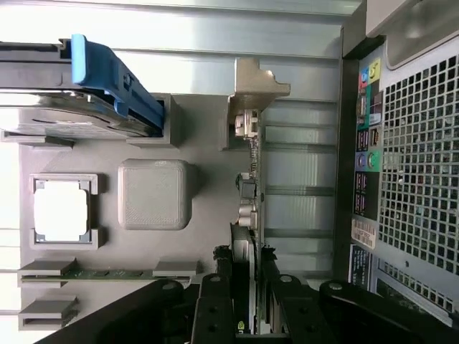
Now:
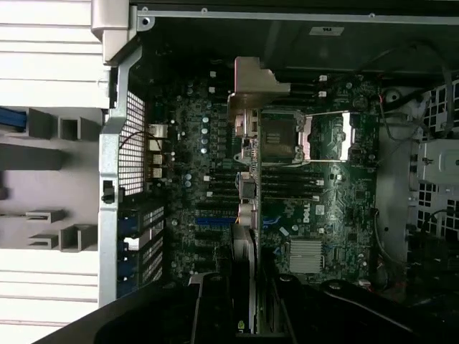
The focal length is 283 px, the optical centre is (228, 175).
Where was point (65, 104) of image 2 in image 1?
[201, 91]
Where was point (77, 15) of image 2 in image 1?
out of view
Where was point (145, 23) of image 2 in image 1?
out of view
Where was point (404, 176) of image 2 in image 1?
out of view
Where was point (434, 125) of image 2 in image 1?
out of view
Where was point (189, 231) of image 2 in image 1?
hidden
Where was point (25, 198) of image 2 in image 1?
[136, 245]
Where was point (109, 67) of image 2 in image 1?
out of view
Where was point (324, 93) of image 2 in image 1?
out of view
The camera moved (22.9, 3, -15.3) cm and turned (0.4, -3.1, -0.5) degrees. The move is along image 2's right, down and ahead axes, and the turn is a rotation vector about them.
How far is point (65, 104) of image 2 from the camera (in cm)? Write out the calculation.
In image 1: (201, 91)
Lens distortion: small
Without the rotation = (201, 91) rotated by (-0.4, 3.1, 0.5) degrees = (217, 93)
Parallax in x = 217 - 65 = 152 px
Pixels from centre = 217 - 228 = -11 px
Depth = (focal length * move right - pixels from centre * move ahead) / parallax = (283 * 22.9 - (-11) * (-15.3)) / 152 = (6480.7 - 168.3) / 152 = 6312.4 / 152 = 41.5 cm
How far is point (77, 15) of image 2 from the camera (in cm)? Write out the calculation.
In image 1: out of view, so can't triangulate
Depth ~ 40.6 cm
